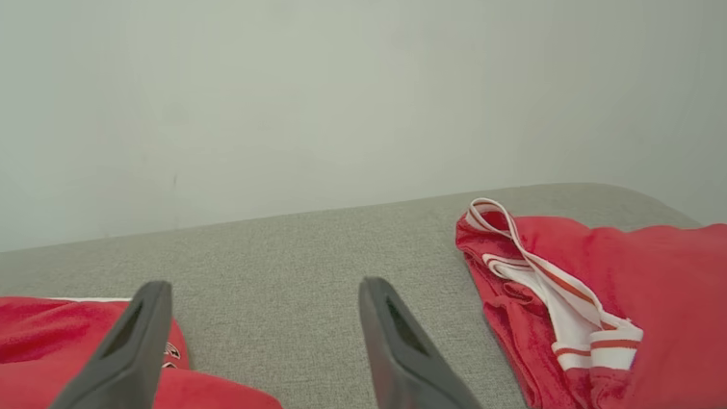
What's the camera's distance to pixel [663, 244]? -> 12.8 inches
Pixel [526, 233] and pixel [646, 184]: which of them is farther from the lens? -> pixel [646, 184]
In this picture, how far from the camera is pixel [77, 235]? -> 24.7 inches
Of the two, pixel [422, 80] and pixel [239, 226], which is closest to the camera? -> pixel [239, 226]
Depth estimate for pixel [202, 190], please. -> 25.0 inches
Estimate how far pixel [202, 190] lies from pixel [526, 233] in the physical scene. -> 17.7 inches
